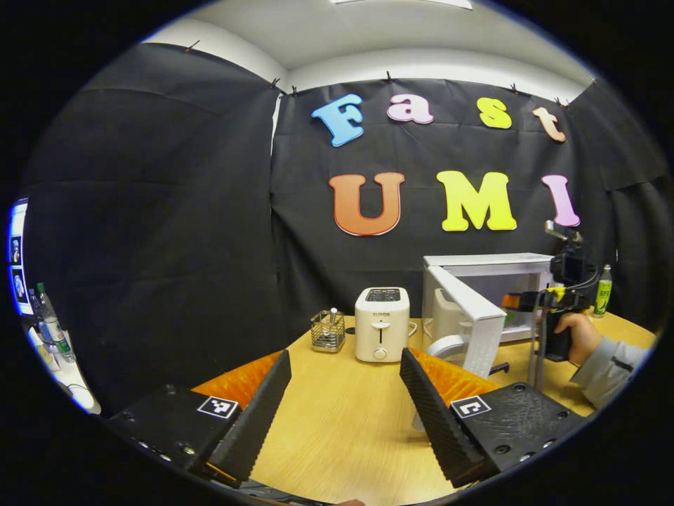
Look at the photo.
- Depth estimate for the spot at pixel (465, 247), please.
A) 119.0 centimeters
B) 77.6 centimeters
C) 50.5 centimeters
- B)
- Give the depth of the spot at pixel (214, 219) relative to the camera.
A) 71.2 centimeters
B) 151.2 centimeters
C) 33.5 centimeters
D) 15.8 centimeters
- A)
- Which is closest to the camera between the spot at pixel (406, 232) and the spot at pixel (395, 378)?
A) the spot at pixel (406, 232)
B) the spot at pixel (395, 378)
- B)
